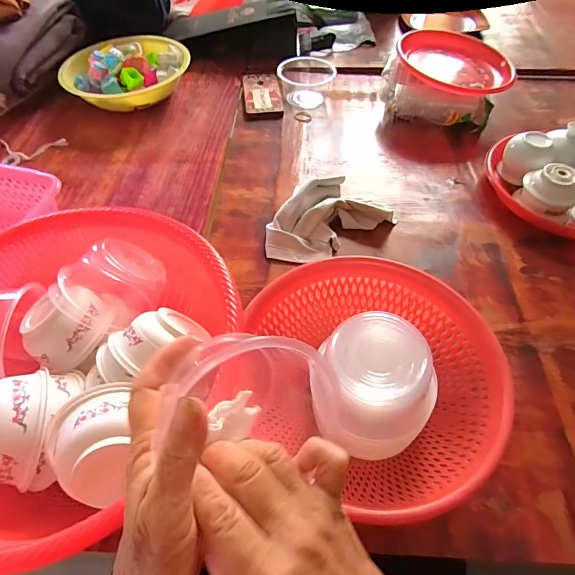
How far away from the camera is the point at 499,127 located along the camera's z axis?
2.562ft

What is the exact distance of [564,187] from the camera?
1.894 feet

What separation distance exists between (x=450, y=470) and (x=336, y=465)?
0.178m

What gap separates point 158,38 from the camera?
2.765 ft

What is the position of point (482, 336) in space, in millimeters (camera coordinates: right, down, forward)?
(193, 49, 394)

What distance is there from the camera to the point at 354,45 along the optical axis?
0.949 m

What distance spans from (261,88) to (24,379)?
70.8 centimetres

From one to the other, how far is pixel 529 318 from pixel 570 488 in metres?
0.201

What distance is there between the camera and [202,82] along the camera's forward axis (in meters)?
0.871

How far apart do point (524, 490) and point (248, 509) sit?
33.1 centimetres

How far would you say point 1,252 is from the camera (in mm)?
455

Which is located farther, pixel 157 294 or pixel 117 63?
pixel 117 63

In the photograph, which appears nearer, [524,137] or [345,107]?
[524,137]

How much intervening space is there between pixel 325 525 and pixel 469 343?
268 millimetres

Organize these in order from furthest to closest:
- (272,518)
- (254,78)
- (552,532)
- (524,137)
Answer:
(254,78) → (524,137) → (552,532) → (272,518)

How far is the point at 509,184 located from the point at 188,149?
1.848ft

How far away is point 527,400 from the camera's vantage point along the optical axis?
45.2cm

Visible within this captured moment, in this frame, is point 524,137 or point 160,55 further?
point 160,55

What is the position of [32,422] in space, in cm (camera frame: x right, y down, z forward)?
(-22.6, 11.9, 35.2)

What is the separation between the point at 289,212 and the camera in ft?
1.896

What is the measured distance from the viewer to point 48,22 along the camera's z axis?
79.9cm

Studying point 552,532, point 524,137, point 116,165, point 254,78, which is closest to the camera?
point 552,532

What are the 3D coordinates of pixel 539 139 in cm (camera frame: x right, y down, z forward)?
(38.7, -22.7, 60.8)
